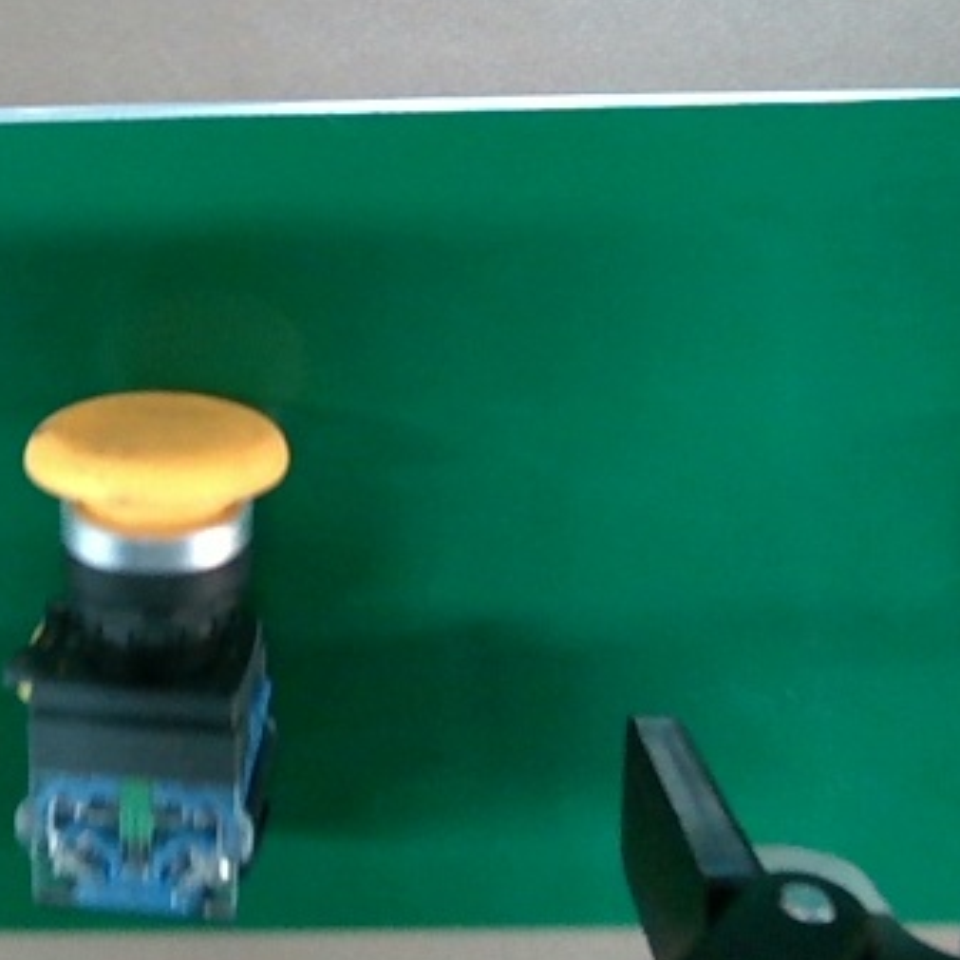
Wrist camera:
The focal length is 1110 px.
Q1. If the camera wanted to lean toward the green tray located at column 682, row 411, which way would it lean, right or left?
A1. right

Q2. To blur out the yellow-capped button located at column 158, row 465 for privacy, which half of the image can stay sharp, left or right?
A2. right

